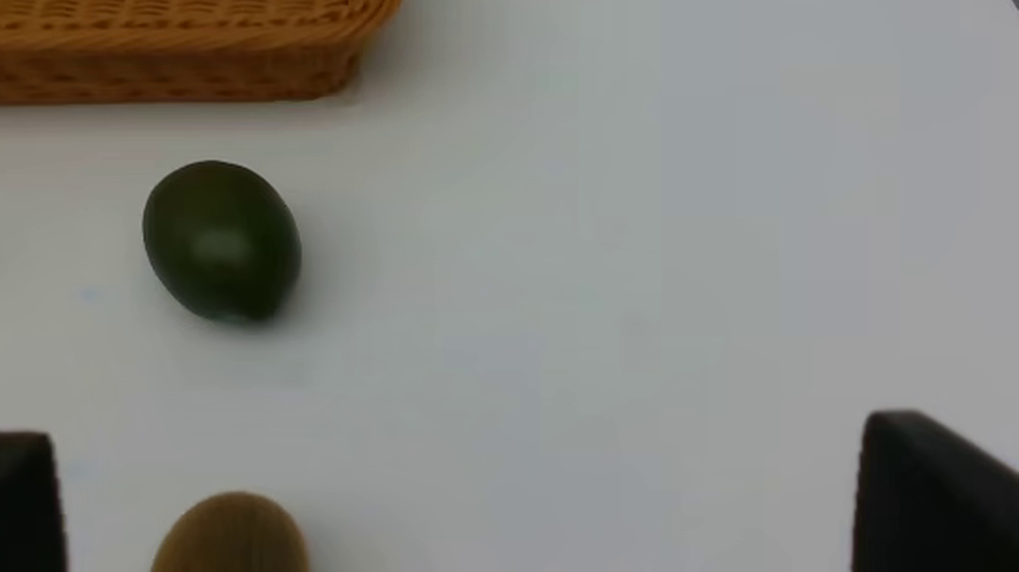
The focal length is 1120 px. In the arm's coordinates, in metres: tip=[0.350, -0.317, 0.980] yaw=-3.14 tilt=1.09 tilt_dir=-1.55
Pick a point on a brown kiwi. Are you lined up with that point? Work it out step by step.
Brown kiwi: pixel (230, 563)
Going straight down, the gripper lands: below the picture
Offset right in the picture ≈ -0.074 m
Offset up in the picture ≈ 0.084 m
Picture right, in the arm's axes = (cos(yaw), sin(yaw)) = (cos(-3.14), sin(-3.14)) = (-1.000, -0.002)
Picture up, in the arm's axes = (-sin(yaw), cos(yaw)) = (0.002, -1.000)
Move = offset right × picture right + offset up × picture up = -0.074 × (-1.000, -0.002) + 0.084 × (0.002, -1.000) = (0.074, -0.084) m
Goal = tip + move = (0.350, -0.317) + (0.074, -0.084) = (0.424, -0.401) m
Distance to move = √(0.074² + (-0.084)²) = 0.112 m
Lined up (within 0.02 m)? 0.112 ≥ 0.02, so no
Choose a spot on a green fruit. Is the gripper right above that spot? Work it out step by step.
Green fruit: pixel (218, 228)
Going straight down, the gripper lands: below the picture
Offset right in the picture ≈ -0.092 m
Offset up in the picture ≈ 0.214 m
Picture right, in the arm's axes = (cos(yaw), sin(yaw)) = (cos(-3.14), sin(-3.14)) = (-1.000, -0.002)
Picture up, in the arm's axes = (-sin(yaw), cos(yaw)) = (0.002, -1.000)
Move = offset right × picture right + offset up × picture up = -0.092 × (-1.000, -0.002) + 0.214 × (0.002, -1.000) = (0.092, -0.214) m
Goal = tip + move = (0.350, -0.317) + (0.092, -0.214) = (0.442, -0.531) m
Distance to move = √(0.092² + (-0.214)²) = 0.233 m
Lined up (within 0.02 m)? 0.233 ≥ 0.02, so no
